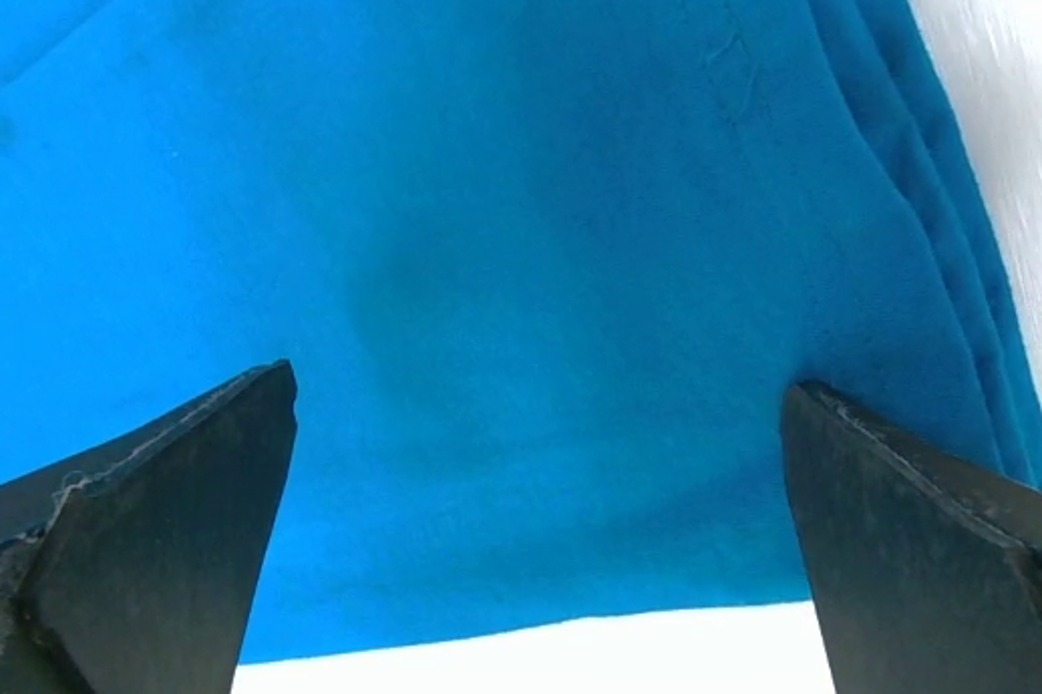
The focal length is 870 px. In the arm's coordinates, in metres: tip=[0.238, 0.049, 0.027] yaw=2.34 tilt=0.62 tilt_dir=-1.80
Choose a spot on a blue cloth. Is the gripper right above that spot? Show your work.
Blue cloth: at (425, 99)
Going straight down, the gripper lands at: (570, 351)
Offset right in the picture: about -0.028 m
Offset up in the picture: about 0.046 m
Picture right, in the arm's axes = (cos(yaw), sin(yaw)) = (cos(2.34), sin(2.34)) = (-0.696, 0.718)
Picture up, in the arm's axes = (-sin(yaw), cos(yaw)) = (-0.718, -0.696)
Move = offset right * picture right + offset up * picture up = -0.028 * (-0.696, 0.718) + 0.046 * (-0.718, -0.696) = (-0.014, -0.052) m
Goal = tip + move = (0.238, 0.049) + (-0.014, -0.052) = (0.224, -0.003) m
Length of the move = sqrt((-0.014)^2 + (-0.052)^2) = 0.054 m
Lined up (within 0.02 m)? 0.054 >= 0.02, so no
